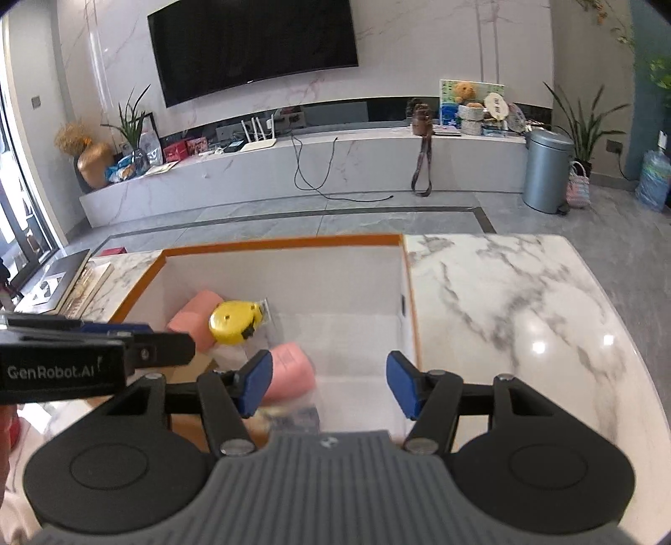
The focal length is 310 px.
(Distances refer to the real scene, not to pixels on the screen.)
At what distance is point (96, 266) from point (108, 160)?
188.0 centimetres

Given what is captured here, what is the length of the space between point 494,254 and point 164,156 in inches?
82.63

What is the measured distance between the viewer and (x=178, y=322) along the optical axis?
1.111ft

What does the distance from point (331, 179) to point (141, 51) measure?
157.0 centimetres

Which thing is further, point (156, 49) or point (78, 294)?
point (156, 49)

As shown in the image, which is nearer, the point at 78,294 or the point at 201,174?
the point at 78,294

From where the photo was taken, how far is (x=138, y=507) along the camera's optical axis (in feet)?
0.113

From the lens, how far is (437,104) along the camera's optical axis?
1494 mm

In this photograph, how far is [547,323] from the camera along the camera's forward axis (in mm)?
331

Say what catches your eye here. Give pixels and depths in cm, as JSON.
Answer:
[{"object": "white box", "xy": [294, 275], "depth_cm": 35.7}, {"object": "marble worktop", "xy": [512, 302], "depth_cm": 36.9}, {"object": "yellow tape measure", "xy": [233, 322], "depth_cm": 31.1}, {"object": "pink roll", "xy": [195, 320], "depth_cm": 34.3}]

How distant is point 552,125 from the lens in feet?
4.562

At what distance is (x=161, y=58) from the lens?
1.319 meters

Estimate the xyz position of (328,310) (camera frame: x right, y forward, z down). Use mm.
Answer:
(-4, 386, 34)

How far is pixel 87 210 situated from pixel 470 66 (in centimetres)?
285.5

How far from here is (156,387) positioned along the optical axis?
76 mm

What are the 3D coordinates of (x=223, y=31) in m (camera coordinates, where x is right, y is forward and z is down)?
(-0.588, 1.227, -1.369)

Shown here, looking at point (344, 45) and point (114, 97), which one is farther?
point (114, 97)

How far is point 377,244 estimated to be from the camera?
318mm
